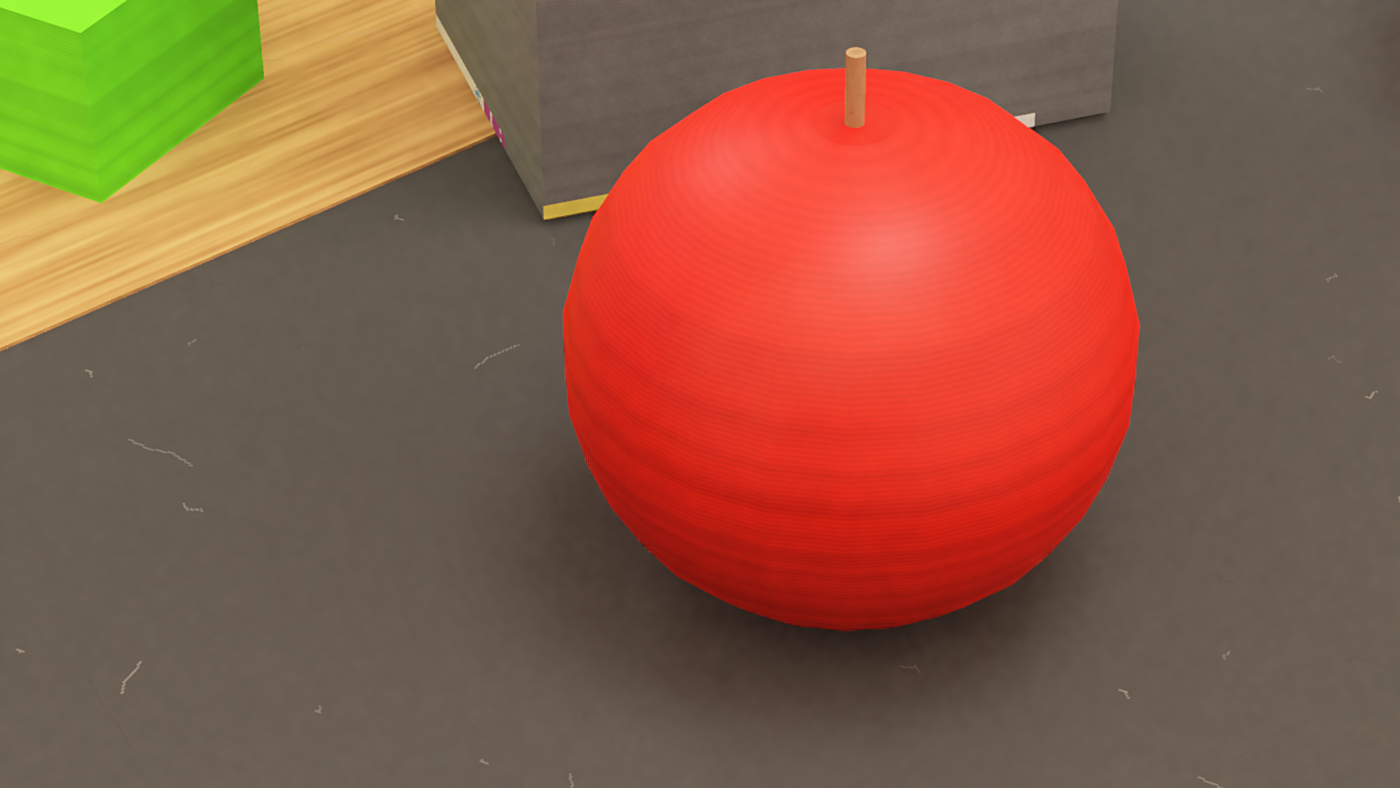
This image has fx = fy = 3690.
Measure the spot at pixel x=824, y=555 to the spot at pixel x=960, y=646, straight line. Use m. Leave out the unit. 0.039
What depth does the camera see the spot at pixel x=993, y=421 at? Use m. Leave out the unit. 0.450
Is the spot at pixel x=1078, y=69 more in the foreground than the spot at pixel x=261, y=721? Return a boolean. false
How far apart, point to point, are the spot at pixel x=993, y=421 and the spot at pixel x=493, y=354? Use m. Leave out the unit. 0.113
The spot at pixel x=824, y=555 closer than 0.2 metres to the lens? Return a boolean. false
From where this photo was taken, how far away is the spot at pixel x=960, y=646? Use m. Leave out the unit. 0.487
